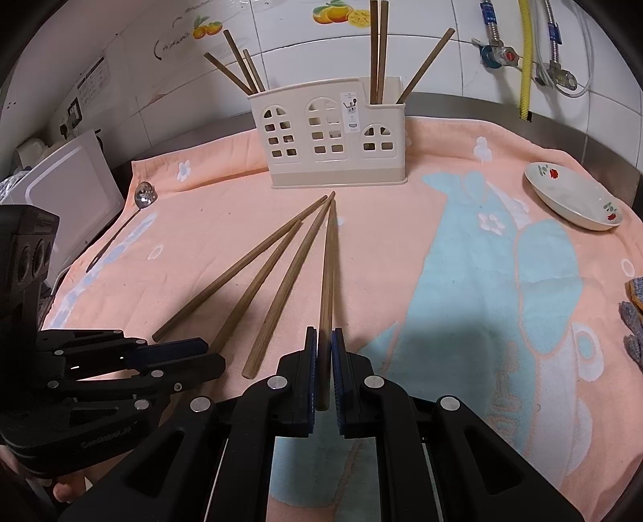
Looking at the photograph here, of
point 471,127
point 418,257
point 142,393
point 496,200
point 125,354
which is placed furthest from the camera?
point 471,127

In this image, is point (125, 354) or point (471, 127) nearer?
point (125, 354)

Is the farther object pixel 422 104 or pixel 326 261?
pixel 422 104

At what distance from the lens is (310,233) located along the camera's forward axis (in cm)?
23.8

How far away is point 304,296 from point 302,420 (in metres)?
0.126

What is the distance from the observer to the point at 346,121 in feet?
0.817

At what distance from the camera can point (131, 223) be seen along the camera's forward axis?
1.292ft

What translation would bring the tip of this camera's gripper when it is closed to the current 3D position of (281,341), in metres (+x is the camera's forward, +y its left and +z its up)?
(0.031, 0.027, -0.009)

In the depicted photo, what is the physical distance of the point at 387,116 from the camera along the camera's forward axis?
0.776 feet

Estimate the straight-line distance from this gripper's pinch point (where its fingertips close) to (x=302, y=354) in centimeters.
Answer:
3.4

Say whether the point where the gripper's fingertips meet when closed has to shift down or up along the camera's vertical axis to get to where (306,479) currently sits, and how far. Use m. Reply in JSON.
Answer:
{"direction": "down", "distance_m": 0.069}

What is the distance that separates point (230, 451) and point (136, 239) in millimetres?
411

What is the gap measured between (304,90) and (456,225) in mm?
225

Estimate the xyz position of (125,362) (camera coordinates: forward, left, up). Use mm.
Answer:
(110, 121, -55)

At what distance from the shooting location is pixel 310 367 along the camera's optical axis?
88 millimetres

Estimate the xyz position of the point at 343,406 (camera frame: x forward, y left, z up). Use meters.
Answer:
(0.069, -0.007, -0.042)

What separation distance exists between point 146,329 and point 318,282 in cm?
16.5

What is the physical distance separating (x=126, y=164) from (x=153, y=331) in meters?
0.546

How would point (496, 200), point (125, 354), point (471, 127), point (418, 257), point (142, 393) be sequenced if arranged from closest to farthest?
1. point (142, 393)
2. point (125, 354)
3. point (418, 257)
4. point (496, 200)
5. point (471, 127)

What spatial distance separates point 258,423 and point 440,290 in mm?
156

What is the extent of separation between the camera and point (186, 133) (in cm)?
38.5

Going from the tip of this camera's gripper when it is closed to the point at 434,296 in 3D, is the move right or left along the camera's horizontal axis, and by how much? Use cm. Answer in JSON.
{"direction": "right", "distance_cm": 8.1}

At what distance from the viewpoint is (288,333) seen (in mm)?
163

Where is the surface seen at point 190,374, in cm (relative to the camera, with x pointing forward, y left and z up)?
(11.8, 7.3, -5.7)

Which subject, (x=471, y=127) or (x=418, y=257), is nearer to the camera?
(x=418, y=257)

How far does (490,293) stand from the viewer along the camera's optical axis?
0.155m

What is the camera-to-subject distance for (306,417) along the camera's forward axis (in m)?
0.064
